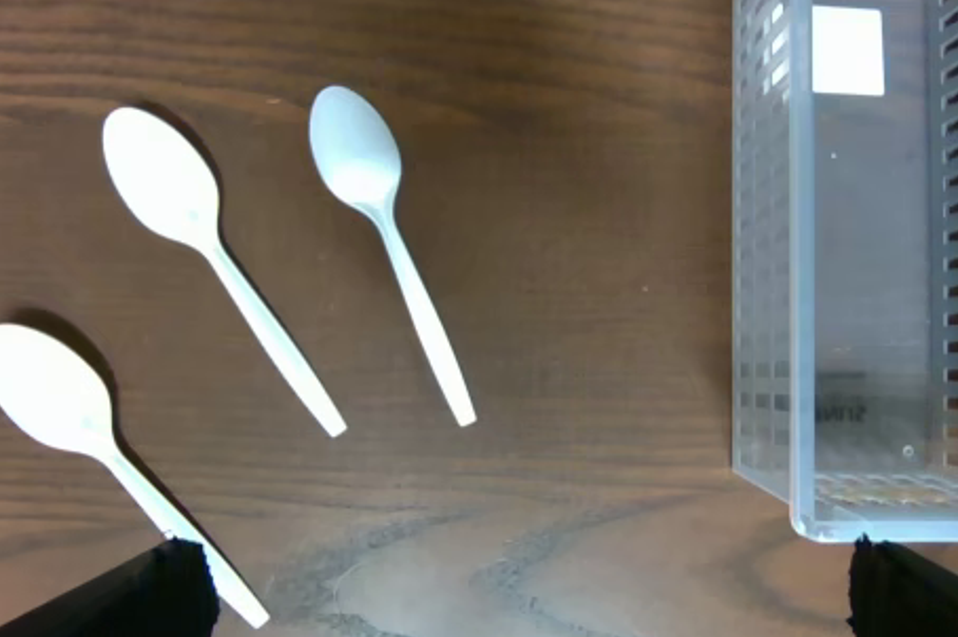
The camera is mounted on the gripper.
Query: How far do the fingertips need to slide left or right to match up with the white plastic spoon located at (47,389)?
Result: 8.0 in to the left
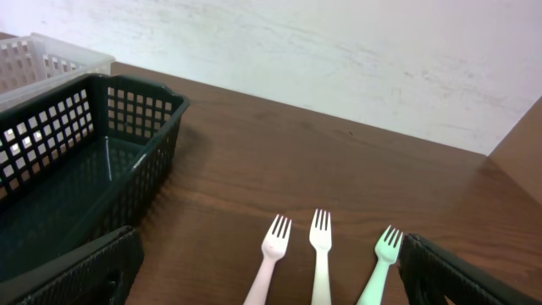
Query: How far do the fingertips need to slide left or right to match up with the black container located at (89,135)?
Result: 8.8 in to the left
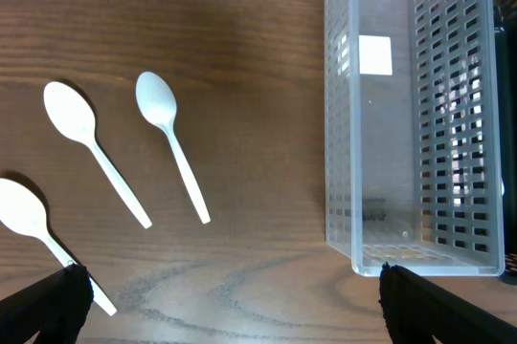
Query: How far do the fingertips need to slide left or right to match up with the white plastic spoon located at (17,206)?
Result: 8.0 in to the left
